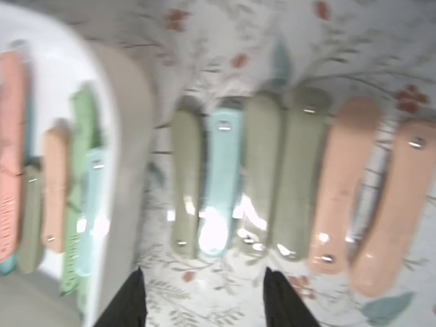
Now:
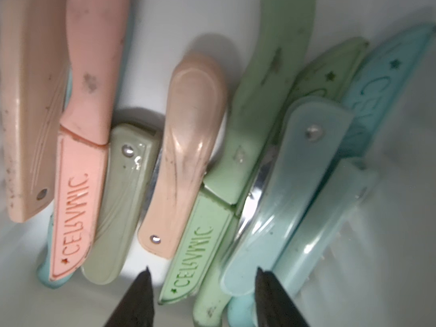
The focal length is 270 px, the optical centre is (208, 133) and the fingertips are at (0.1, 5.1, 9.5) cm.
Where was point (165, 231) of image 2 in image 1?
[54, 232]
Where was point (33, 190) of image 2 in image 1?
out of view
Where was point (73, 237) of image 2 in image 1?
[6, 233]
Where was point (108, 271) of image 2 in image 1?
[28, 264]
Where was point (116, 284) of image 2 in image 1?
[33, 274]
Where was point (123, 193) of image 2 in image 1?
[30, 205]
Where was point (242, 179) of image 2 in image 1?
[82, 194]
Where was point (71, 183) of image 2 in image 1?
[3, 197]
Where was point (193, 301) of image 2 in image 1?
[76, 291]
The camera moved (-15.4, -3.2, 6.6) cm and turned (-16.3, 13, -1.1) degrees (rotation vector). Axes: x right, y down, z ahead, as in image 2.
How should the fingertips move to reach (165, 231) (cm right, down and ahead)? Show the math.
Same point in image 1: (54, 232)
Lens distortion: small
Without the rotation = (54, 232) rotated by (16.3, -13, 1.1) degrees = (-28, 157)
Disparity in x = -28 − 165 = -193 px
Pixels from centre = -28 − 208 = -236 px
Depth = (focal length × move right − pixels from centre × move ahead) / disparity = (270 × (-15.4) − (-236) × 6.6) / (-193) = (-4158 − (-1557.6)) / (-193) = -2600.4 / (-193) = 13.5 cm
Right of the camera ≈ -2.1 cm
Down from the camera ≈ 4.6 cm
Offset = (right, down, depth) − fingertips = (-2.1, 4.6, 13.5) − (0.1, 5.1, 9.5) = (-2.2, -0.5, 4.0) cm
Between the fingers? no
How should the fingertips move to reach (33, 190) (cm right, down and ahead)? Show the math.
Same point in image 1: out of view, so can't triangulate
Depth by eye ≈ 11.0 cm
Right of the camera = (x − centre x) × depth / focal length = (33 − 208) × 11.0 / 270 = -7.1 cm
Down from the camera = (y − centre y) × depth / focal length = (190 − 133) × 11.0 / 270 = 2.3 cm
Offset = (right, down, depth) − fingertips = (-7.1, 2.3, 11.0) − (0.1, 5.1, 9.5) = (-7.2, -2.8, 1.5) cm
Between the fingers? no
